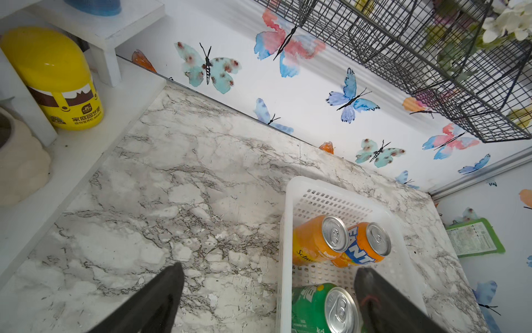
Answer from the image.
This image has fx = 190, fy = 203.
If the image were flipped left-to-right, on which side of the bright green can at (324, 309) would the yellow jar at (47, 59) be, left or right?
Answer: right
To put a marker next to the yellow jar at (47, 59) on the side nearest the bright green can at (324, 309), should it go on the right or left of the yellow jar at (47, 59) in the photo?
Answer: right
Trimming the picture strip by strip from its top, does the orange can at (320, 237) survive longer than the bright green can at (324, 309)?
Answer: no
